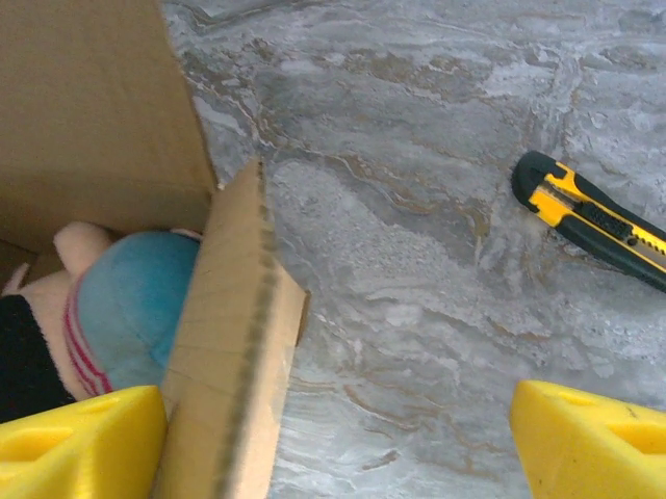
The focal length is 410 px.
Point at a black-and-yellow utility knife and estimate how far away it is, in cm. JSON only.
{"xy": [594, 218], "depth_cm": 26.1}
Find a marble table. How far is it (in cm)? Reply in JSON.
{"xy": [416, 155], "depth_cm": 31.0}
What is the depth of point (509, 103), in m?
0.31
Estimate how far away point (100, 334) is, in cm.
16.5
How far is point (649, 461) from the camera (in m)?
0.06
